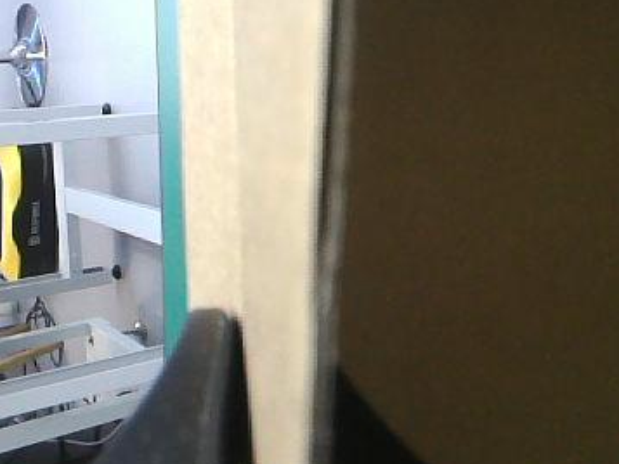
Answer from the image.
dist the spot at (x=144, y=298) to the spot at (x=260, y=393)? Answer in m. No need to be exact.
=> About 2.31 metres apart.
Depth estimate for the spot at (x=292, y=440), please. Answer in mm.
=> Estimated at 85 millimetres.
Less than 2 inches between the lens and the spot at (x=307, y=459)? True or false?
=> False.
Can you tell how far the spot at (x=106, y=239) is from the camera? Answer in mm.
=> 2527 millimetres.
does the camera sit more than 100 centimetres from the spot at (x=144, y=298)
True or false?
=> True.
